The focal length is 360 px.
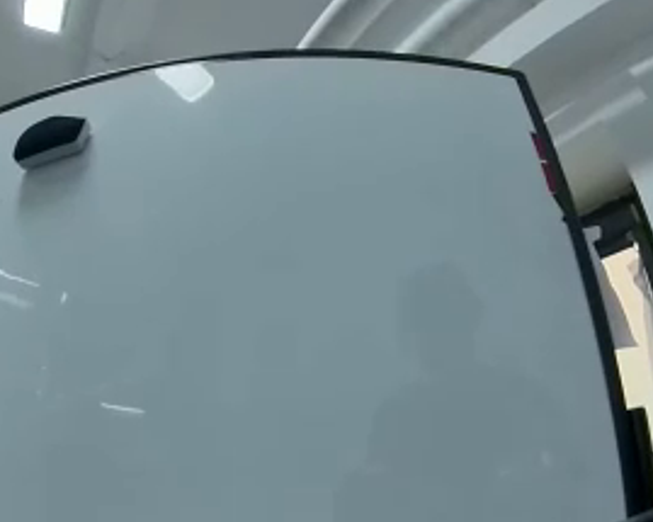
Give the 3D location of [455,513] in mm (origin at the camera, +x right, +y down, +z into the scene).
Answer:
(103, 211, 246)

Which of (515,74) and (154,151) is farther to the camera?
(515,74)

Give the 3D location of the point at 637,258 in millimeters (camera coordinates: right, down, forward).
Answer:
(805, -58, 771)

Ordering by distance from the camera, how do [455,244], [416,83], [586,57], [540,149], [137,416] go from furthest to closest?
[586,57] → [416,83] → [540,149] → [455,244] → [137,416]

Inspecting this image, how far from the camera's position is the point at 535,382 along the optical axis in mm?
299

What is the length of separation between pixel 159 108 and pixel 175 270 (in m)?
0.300

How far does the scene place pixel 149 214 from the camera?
1.452ft

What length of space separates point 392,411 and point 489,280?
17.5cm

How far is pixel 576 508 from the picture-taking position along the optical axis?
0.749 ft

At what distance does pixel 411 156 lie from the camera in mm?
463

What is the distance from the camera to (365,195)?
432 mm

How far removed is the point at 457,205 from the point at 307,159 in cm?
18.9

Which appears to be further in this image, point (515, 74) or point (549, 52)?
point (549, 52)

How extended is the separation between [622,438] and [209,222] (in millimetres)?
500

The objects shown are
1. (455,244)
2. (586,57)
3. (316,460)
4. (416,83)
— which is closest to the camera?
(316,460)

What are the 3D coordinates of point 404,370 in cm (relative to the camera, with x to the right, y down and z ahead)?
(7.0, 9.9, 32.0)

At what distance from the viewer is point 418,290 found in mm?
363

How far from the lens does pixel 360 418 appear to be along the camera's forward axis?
0.300m

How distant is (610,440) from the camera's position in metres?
0.257

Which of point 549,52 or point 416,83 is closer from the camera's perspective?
point 416,83

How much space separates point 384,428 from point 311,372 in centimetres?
8.4

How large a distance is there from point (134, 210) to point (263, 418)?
0.986 ft

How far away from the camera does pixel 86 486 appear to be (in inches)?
11.26
